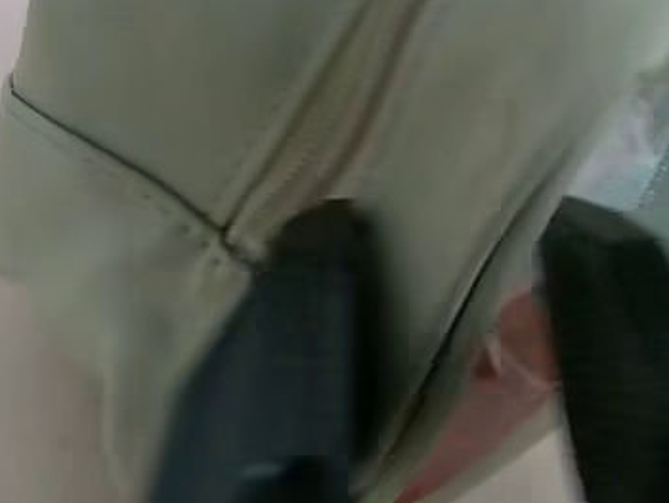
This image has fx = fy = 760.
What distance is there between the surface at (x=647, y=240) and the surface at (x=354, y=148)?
That's roughly 3.7 centimeters.

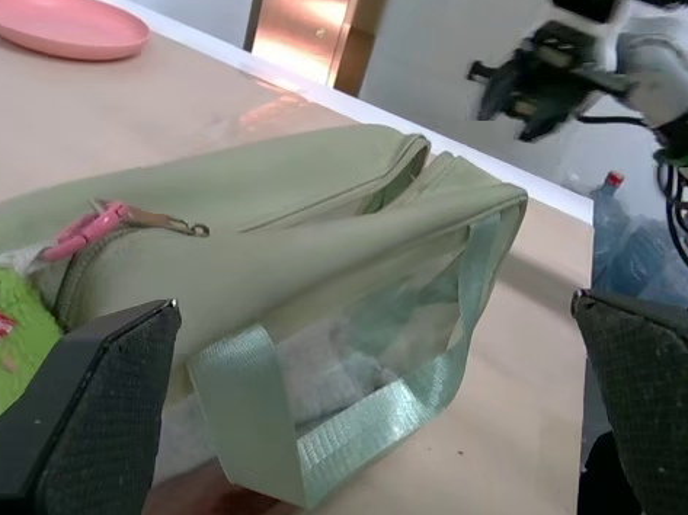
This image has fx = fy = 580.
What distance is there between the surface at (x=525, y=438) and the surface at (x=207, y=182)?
That's roughly 26.1 centimeters.

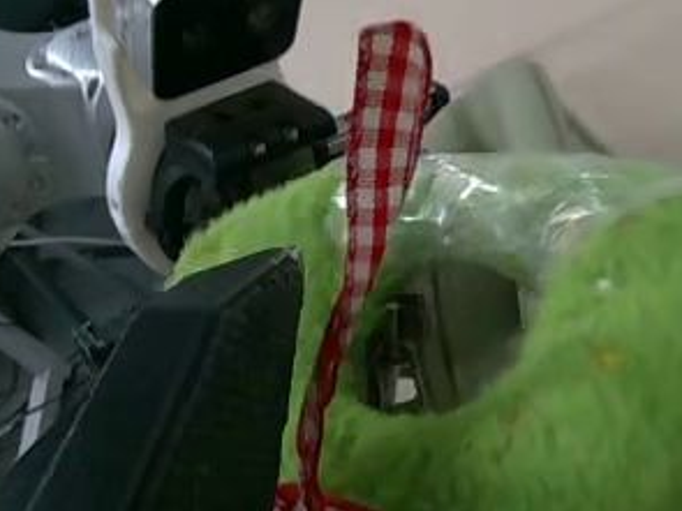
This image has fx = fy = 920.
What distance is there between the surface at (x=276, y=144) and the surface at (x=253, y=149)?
That's roughly 0.6 centimeters.

